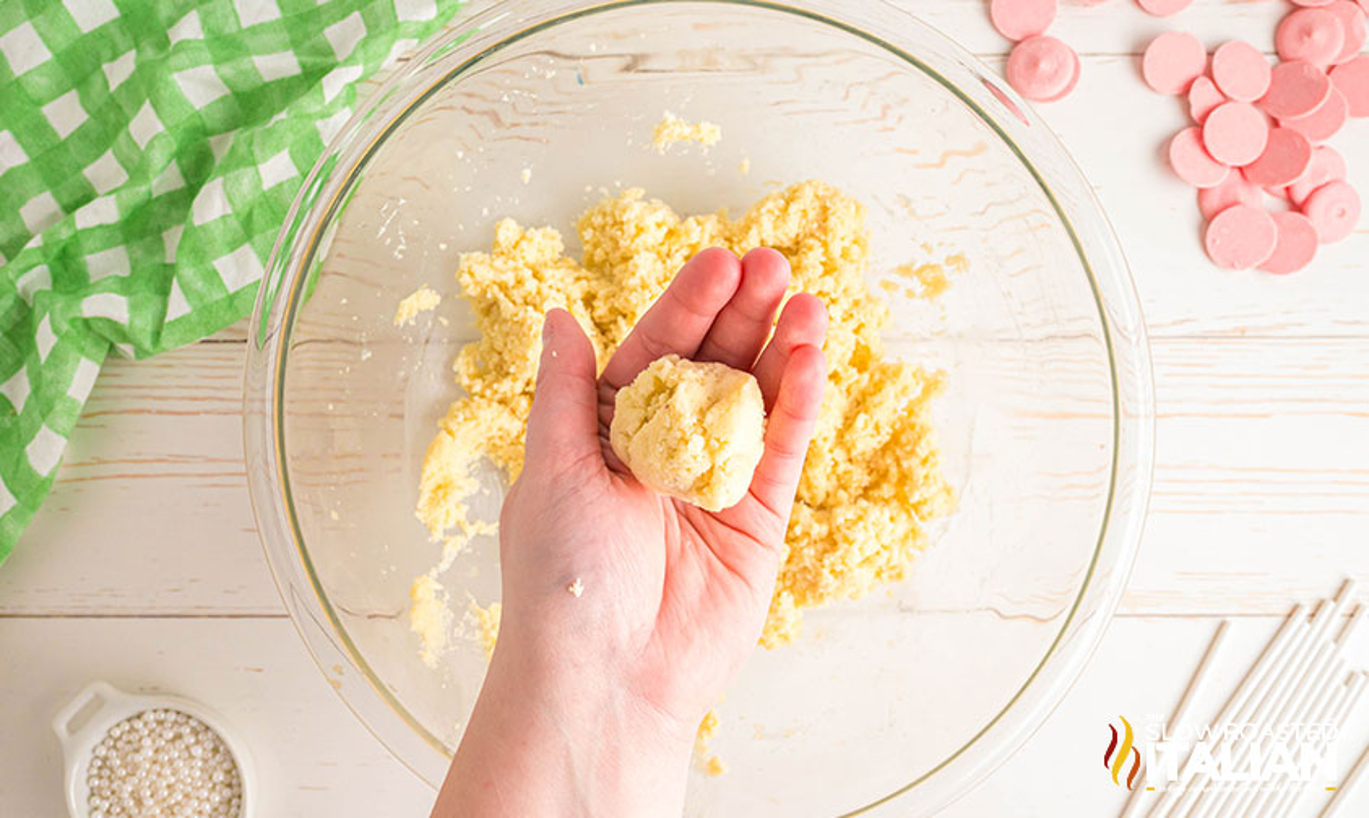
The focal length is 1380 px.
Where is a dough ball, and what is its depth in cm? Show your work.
Position in the image: (690, 430)
Endpoints: (619, 390), (754, 469)
Apparent span = √((754 − 619)² + (469 − 390)²) = 156 px
True span ≈ 4.9 cm
Depth = focal length × true span ÷ apparent span = 1380 × 4.9 ÷ 156 = 43.3 cm
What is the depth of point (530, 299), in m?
0.508
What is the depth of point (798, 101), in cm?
52.5
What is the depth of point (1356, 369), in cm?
56.0
